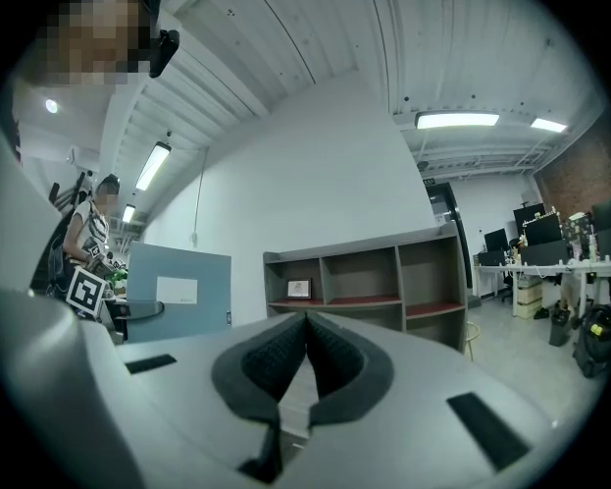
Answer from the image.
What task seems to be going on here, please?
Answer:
Unclear; no object is visibly being handled
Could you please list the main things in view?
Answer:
Gripper, shelving unit, framed picture, blue-grey panel, desks, monitors, people, ceiling lights
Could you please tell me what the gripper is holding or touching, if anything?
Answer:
Nothing that can be seen
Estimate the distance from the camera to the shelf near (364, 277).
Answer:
~65.8 cm.
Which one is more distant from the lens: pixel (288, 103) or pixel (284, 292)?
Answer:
Pixel (288, 103).
